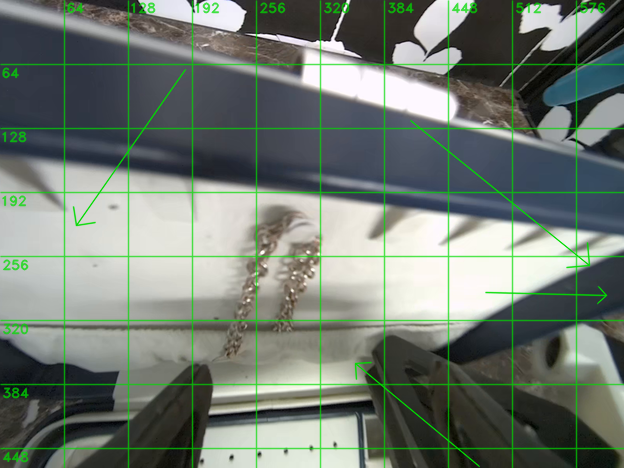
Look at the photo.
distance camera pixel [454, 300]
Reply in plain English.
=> The distance from the camera to pixel [454, 300] comes out to 12.0 centimetres.
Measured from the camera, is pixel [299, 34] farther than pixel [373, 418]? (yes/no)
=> Yes
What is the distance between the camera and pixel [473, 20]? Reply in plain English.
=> The picture puts pixel [473, 20] at a depth of 42.0 centimetres.
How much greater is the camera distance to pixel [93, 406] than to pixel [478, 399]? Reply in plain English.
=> The range offset of pixel [93, 406] beyond pixel [478, 399] is 6.8 centimetres.
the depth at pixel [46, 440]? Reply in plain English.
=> Looking through the camera, pixel [46, 440] is about 13.3 centimetres away.
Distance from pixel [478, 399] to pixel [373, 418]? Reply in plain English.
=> The direct distance between pixel [373, 418] and pixel [478, 399] works out to 11.9 centimetres.
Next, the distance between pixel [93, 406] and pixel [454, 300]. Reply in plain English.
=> A string stretched from pixel [93, 406] to pixel [454, 300] would measure 19.0 centimetres.
